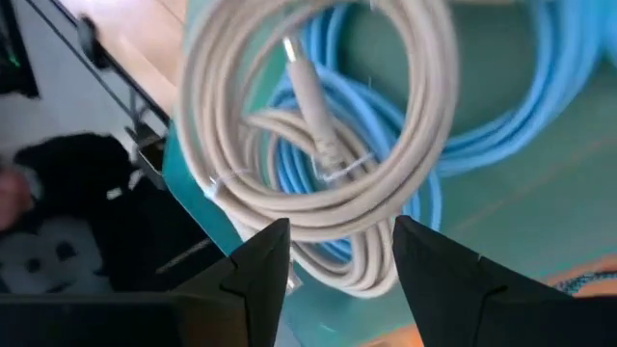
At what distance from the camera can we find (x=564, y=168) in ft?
0.466

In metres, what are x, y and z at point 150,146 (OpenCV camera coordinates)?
(-0.162, -0.029, 0.317)

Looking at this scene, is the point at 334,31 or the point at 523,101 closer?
the point at 523,101

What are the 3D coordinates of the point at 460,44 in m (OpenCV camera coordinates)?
(0.071, -0.062, 0.145)

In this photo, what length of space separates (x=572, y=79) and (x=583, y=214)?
0.223 ft

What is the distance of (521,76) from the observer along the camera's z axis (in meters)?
0.137

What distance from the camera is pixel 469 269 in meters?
0.066

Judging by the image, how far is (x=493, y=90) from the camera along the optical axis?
14.6 centimetres

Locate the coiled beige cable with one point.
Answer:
(318, 145)

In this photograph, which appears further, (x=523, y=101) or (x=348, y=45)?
(x=348, y=45)

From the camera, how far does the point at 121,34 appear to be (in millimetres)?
347

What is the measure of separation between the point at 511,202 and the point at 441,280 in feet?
0.391

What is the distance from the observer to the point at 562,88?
0.120 m

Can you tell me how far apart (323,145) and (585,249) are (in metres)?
0.139

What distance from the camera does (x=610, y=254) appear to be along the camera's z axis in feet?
0.478

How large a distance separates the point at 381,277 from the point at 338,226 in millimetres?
51

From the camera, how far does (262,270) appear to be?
6.8 centimetres

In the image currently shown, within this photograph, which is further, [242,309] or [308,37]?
[308,37]
